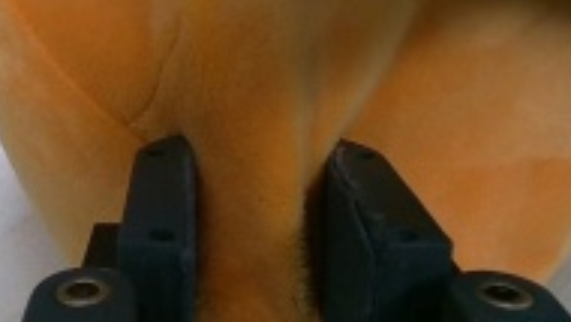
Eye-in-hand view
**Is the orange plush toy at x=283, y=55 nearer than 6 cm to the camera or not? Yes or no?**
no

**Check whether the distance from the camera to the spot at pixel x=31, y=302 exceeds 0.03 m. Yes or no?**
yes

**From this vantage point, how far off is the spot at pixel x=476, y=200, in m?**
Around 0.109 m.

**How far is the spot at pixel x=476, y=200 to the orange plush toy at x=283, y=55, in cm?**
Approximately 4.1 cm.

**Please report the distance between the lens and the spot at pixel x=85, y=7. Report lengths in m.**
That's 0.098 m.

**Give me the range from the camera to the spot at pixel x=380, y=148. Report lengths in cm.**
Roughly 10.4 cm.

